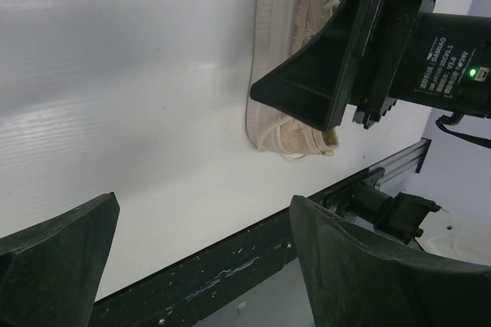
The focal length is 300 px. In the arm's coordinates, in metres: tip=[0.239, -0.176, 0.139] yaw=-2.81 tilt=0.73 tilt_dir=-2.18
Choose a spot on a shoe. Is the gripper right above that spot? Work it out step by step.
Shoe: at (282, 136)
Going straight down, the gripper lands at: (116, 125)
Offset right in the image ~ 0.155 m
Offset up in the image ~ -0.031 m
Image right, in the arm's axes = (cos(yaw), sin(yaw)) = (cos(-2.81), sin(-2.81)) = (-0.946, -0.326)
Image up, in the arm's axes = (-sin(yaw), cos(yaw)) = (0.326, -0.946)
Move = offset right * image right + offset up * image up = 0.155 * (-0.946, -0.326) + (-0.031) * (0.326, -0.946) = (-0.157, -0.021) m
New position = tip + move = (0.239, -0.176) + (-0.157, -0.021) = (0.082, -0.197) m
Distance to move = sqrt((-0.157)**2 + (-0.021)**2) = 0.158 m
Lined up (within 0.02 m)? 0.158 >= 0.02, so no
